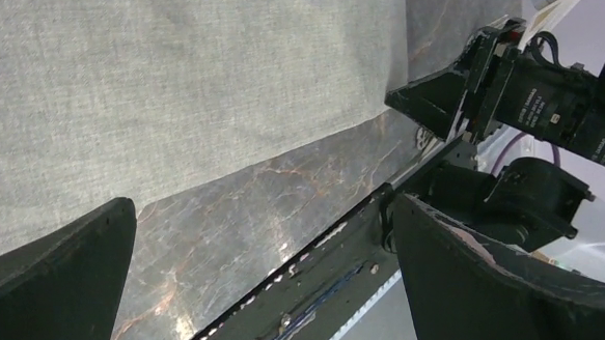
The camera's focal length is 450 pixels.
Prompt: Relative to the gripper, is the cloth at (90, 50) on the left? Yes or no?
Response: Yes.

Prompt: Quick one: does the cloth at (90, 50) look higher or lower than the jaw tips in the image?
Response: Higher.

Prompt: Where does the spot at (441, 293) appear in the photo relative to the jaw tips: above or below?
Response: Below.

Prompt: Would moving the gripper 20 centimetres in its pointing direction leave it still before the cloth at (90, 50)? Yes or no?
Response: No.

